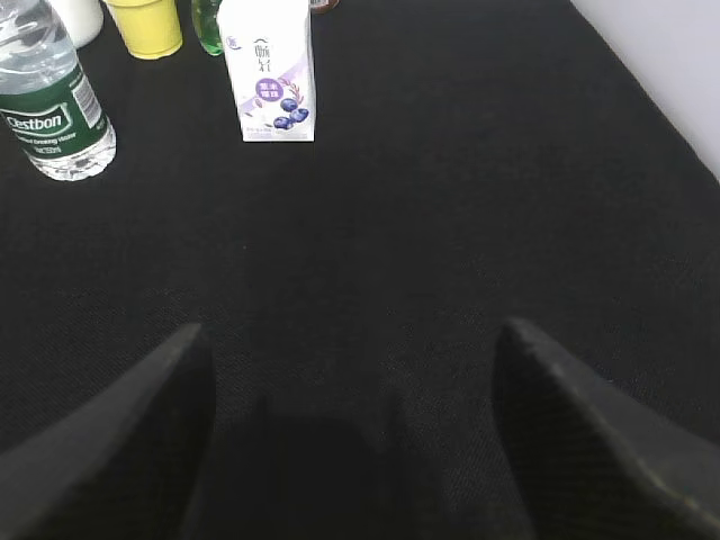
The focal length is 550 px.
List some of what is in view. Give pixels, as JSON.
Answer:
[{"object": "small milk carton", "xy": [270, 71]}]

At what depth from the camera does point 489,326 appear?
0.981ft
